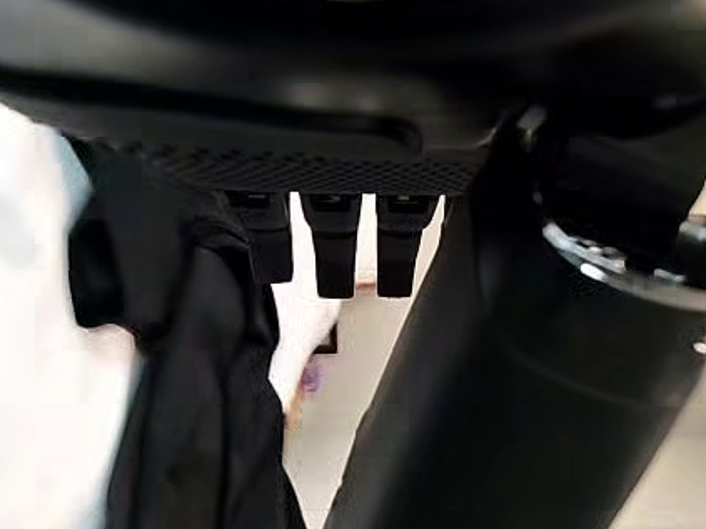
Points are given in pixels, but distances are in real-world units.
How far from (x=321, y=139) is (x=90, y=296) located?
230 millimetres

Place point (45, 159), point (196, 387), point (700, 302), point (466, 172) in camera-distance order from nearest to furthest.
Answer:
point (700, 302)
point (466, 172)
point (45, 159)
point (196, 387)

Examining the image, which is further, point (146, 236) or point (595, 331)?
point (146, 236)

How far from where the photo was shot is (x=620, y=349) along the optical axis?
59 mm

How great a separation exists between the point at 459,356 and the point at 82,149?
24.5cm

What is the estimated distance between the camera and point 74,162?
249 mm

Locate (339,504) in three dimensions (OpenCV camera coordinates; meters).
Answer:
(-0.002, 0.046, 0.094)

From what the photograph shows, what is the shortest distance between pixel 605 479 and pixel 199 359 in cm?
29.4

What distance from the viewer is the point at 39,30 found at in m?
0.056

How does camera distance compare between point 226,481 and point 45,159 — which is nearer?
point 45,159

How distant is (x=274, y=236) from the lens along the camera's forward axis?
130 mm

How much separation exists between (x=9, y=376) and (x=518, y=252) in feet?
0.776

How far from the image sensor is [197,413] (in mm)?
323

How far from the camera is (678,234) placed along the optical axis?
66 millimetres

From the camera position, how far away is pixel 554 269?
0.059m

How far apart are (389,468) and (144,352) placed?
256mm

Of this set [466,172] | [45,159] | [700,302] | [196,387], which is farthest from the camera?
[196,387]

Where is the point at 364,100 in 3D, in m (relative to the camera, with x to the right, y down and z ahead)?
(0.001, -0.019, 0.061)

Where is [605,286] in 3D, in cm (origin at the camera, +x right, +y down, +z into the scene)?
(2.9, 0.3, 5.7)

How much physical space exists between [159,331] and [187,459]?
0.083m

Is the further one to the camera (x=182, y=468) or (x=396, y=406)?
(x=182, y=468)

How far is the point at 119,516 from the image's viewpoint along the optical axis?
10.46 inches

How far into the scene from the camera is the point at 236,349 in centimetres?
36.8
